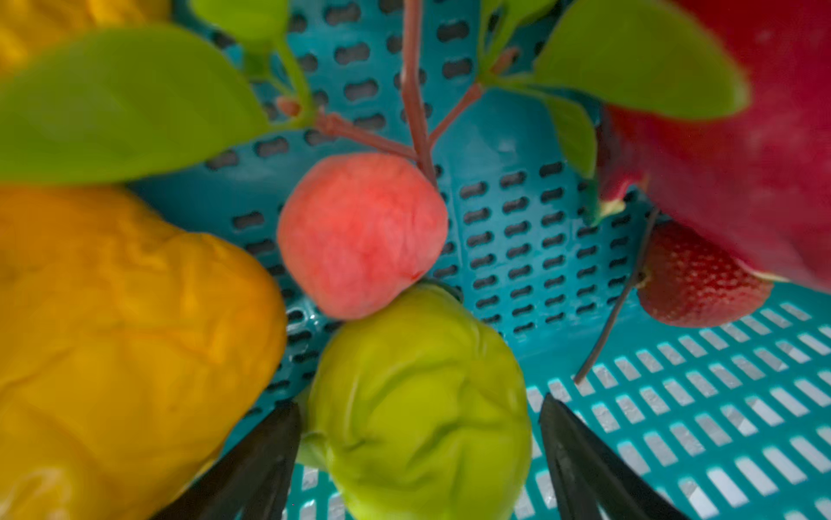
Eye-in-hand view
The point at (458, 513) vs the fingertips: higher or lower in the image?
lower
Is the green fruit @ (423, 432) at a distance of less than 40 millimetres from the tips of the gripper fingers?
yes
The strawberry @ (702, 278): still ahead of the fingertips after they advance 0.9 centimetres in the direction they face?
yes
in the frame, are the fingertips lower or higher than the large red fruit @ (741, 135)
lower
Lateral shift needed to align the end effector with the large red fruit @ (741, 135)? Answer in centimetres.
right by 5.2 centimetres
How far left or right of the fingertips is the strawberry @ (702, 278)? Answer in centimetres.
right by 9.5 centimetres
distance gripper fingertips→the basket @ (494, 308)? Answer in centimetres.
5.1 centimetres
